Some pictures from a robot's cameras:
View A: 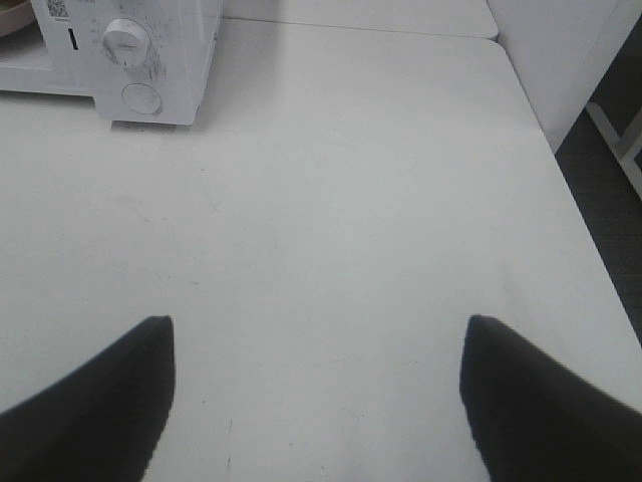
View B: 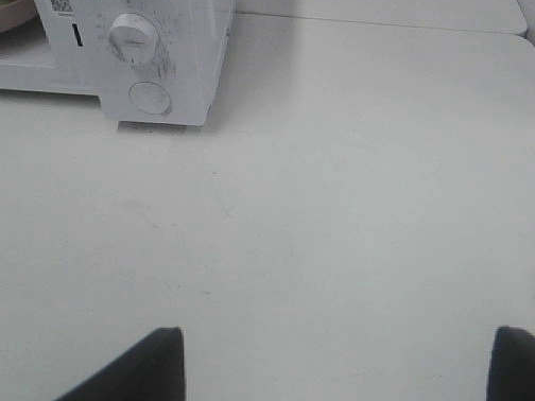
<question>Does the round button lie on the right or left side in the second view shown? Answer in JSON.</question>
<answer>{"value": "left"}</answer>
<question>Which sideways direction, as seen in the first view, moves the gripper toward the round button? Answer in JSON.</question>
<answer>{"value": "left"}</answer>
